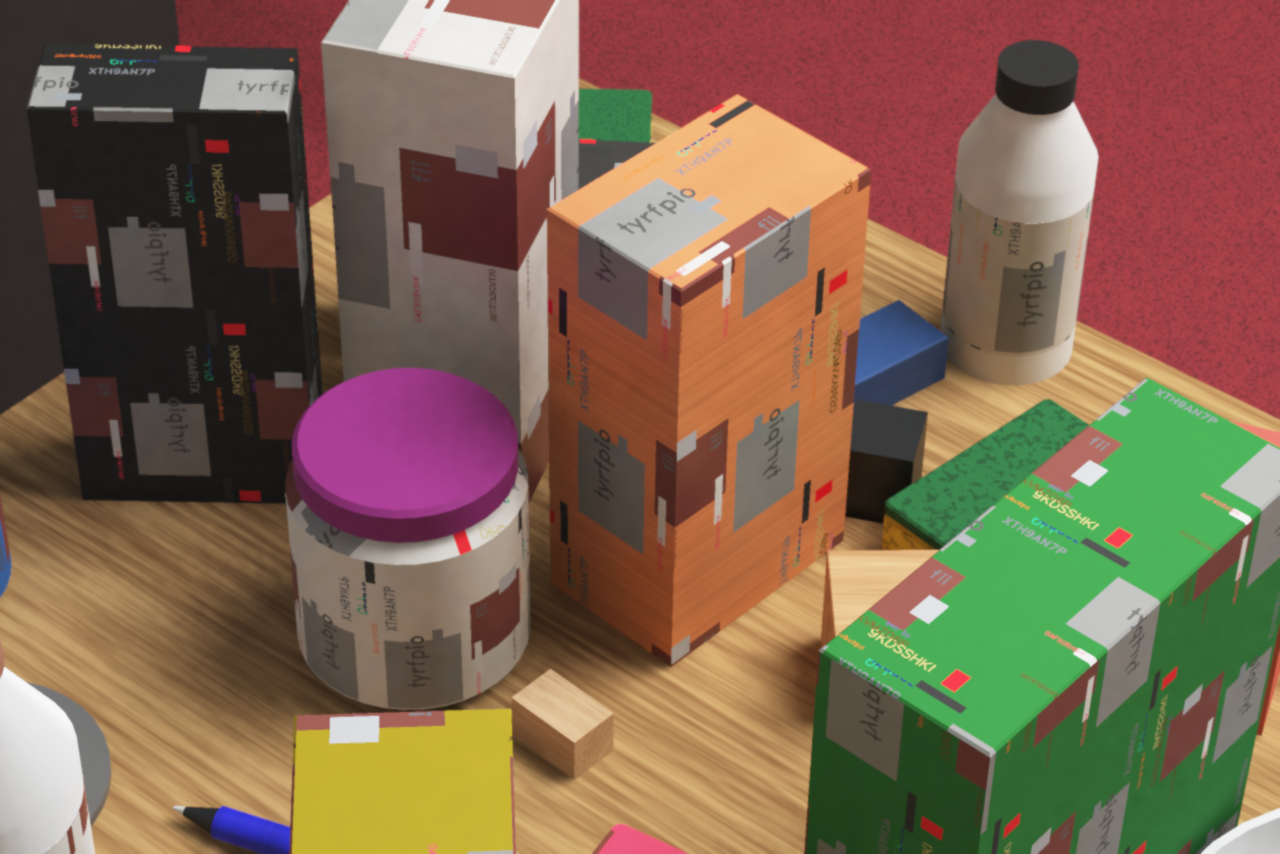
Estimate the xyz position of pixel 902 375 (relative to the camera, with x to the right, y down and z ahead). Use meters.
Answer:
(0.102, -0.020, 1.216)

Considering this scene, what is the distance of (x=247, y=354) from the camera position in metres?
1.129

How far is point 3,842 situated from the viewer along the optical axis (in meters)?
0.905

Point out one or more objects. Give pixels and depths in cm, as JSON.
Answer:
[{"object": "bottle", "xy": [1020, 222], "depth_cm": 118.1}, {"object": "jar", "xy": [409, 538], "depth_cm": 104.2}]

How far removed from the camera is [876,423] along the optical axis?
1166mm

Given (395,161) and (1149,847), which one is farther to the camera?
(395,161)

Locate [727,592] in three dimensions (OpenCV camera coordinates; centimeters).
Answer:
(3.1, 5.9, 111.9)

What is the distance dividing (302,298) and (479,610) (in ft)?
0.440

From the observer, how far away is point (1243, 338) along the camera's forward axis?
2216 millimetres

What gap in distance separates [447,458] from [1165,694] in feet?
0.895

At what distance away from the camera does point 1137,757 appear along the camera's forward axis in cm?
90.8

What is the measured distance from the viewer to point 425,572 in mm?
1048

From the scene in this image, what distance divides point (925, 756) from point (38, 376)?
882 millimetres

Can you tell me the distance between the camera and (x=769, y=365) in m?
1.065

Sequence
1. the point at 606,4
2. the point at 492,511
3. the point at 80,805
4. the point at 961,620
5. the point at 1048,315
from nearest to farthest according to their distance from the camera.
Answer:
the point at 961,620 → the point at 80,805 → the point at 492,511 → the point at 1048,315 → the point at 606,4

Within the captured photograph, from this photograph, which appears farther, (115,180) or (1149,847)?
(115,180)

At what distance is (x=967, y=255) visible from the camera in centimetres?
120.5

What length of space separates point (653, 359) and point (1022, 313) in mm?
230
